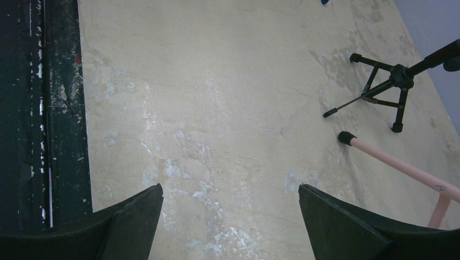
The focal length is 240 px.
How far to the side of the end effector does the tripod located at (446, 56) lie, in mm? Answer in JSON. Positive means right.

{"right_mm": 279}

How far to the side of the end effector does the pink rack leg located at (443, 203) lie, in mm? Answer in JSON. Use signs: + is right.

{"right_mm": 236}

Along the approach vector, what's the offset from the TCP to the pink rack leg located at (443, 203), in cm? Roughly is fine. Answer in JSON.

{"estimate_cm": 5}

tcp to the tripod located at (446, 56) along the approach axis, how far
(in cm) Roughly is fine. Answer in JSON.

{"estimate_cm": 20}

